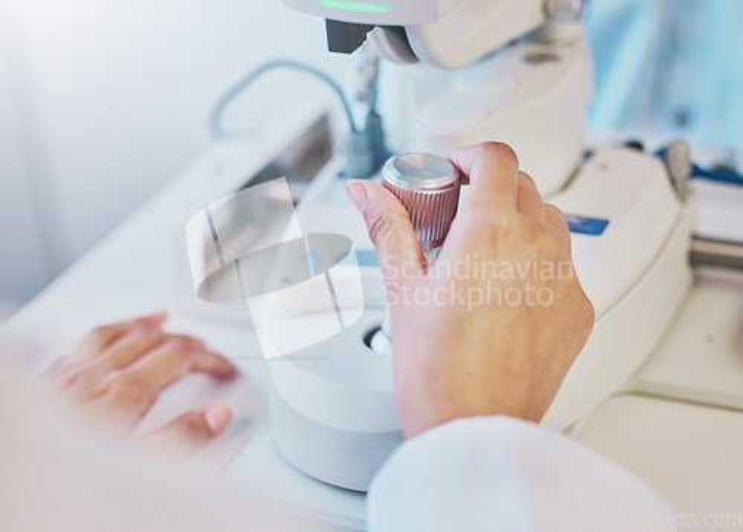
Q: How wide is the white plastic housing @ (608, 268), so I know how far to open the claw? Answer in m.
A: 0.167 m
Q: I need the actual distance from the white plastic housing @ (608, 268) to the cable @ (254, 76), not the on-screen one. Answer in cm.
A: 32.5 cm
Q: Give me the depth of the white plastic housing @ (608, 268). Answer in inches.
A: 24.5 in
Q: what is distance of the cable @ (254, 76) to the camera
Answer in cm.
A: 84.5 cm
